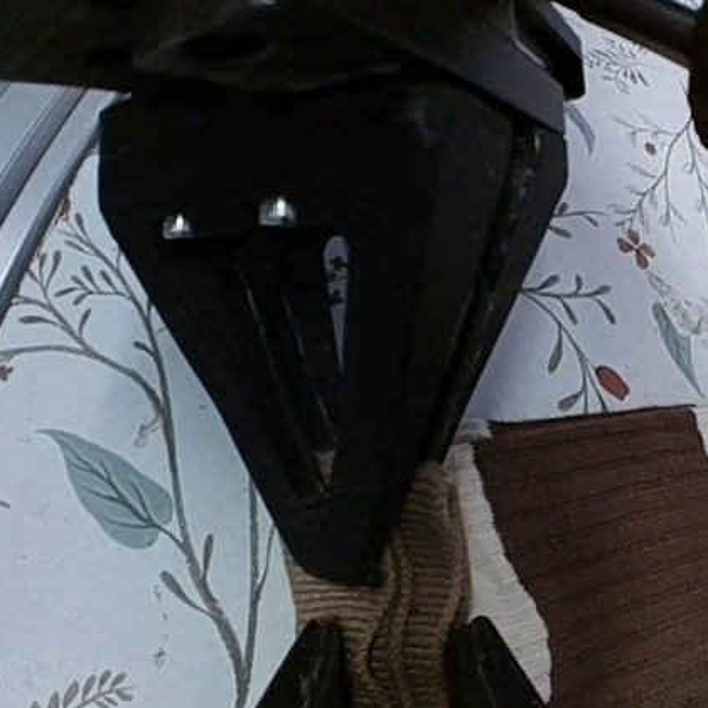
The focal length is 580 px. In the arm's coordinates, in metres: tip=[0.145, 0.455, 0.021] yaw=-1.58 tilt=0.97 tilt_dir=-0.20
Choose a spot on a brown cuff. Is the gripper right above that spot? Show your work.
Brown cuff: pixel (617, 536)
Spot straight below the gripper: (398, 641)
Gap right in the image: about 0.054 m
Gap up in the image: about 0.019 m
Image right, in the arm's axes = (cos(yaw), sin(yaw)) = (cos(-1.58), sin(-1.58)) = (-0.009, -1.000)
Image up, in the arm's axes = (-sin(yaw), cos(yaw)) = (1.000, -0.009)
Move = gap right * image right + gap up * image up = 0.054 * (-0.009, -1.000) + 0.019 * (1.000, -0.009) = (0.019, -0.054) m
Target = tip + move = (0.145, 0.455) + (0.019, -0.054) = (0.164, 0.401) m
Length of the move = sqrt(0.019^2 + (-0.054)^2) = 0.057 m
Lined up (within 0.02 m)? 0.057 >= 0.02, so no
